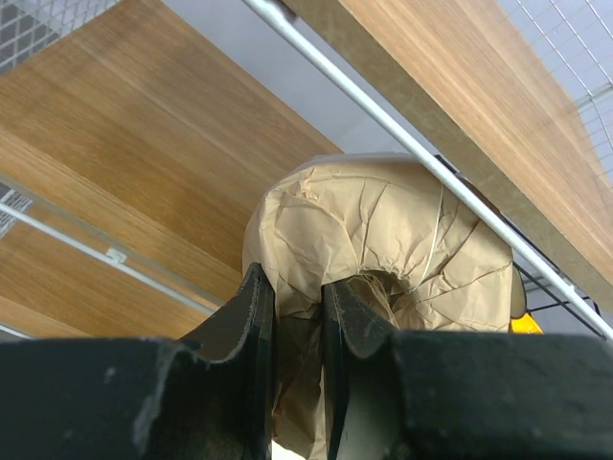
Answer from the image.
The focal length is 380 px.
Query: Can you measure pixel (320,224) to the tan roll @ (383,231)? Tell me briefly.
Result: I get 0.8 inches.
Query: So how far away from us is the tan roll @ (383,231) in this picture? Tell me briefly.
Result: Close to 4.7 inches.
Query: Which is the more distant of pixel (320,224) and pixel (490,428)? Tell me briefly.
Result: Pixel (320,224) sits farther back.
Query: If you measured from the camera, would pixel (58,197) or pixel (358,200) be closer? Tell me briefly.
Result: Pixel (358,200) is the nearer one.
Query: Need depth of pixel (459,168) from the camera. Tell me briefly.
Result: 4.1 inches or so.
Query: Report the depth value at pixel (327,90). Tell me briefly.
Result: Its depth is about 21.2 inches.
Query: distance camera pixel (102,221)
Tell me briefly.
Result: It's roughly 7.7 inches from the lens.
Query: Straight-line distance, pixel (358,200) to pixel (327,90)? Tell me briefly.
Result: Roughly 18.2 inches.
